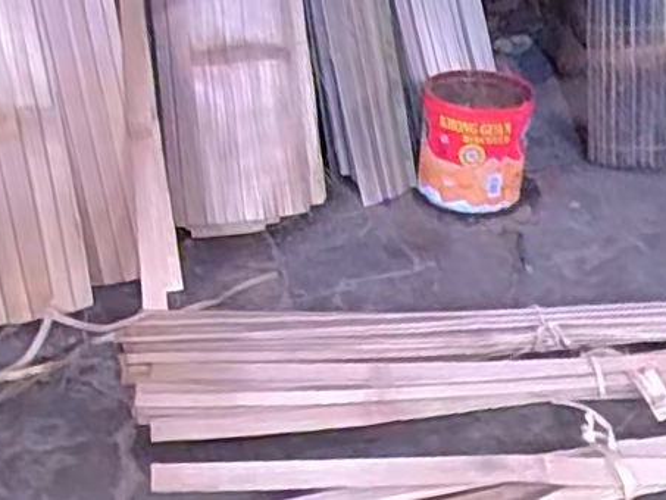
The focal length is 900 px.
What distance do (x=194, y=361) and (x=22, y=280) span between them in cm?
23.9

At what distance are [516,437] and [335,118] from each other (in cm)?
58.2

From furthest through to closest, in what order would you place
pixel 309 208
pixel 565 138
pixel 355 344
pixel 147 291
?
pixel 565 138 → pixel 309 208 → pixel 147 291 → pixel 355 344

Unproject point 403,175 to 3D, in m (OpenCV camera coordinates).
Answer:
(0.100, -0.106, 1.281)

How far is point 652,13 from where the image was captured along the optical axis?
4.073 ft

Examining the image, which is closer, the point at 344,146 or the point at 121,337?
the point at 121,337

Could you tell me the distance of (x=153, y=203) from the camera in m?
1.094

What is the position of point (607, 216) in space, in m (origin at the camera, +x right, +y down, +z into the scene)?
(0.374, -0.045, 1.213)

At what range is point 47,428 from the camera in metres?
0.893

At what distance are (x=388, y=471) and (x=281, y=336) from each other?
0.226 m

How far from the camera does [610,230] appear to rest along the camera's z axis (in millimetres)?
1184

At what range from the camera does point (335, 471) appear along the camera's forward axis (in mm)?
771

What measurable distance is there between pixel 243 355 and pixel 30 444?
0.219 metres

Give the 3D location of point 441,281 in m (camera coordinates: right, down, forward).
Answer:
(0.135, 0.039, 1.113)

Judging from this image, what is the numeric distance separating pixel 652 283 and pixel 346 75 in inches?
19.81

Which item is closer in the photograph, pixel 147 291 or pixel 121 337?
pixel 121 337

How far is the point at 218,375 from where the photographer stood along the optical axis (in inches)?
35.83

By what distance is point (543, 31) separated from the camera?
167.8 cm

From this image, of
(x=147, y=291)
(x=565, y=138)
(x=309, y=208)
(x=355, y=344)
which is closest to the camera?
(x=355, y=344)

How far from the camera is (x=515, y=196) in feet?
4.051

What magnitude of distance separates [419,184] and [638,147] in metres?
0.327

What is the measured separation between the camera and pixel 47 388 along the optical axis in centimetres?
92.7

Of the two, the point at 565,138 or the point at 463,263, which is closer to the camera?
the point at 463,263
